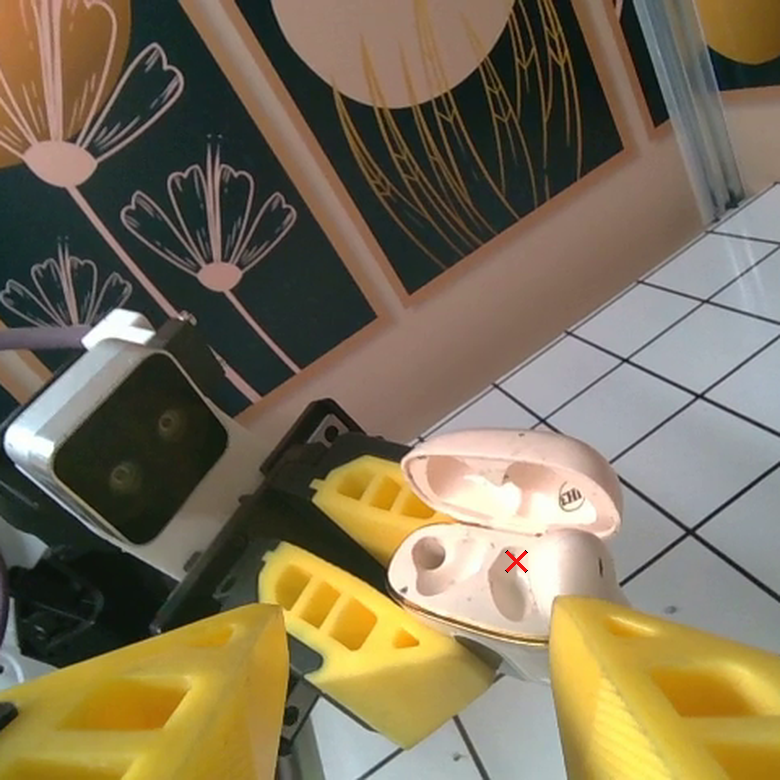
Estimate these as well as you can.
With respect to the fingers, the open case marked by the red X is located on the right.
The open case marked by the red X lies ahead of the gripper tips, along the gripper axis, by 37 mm.
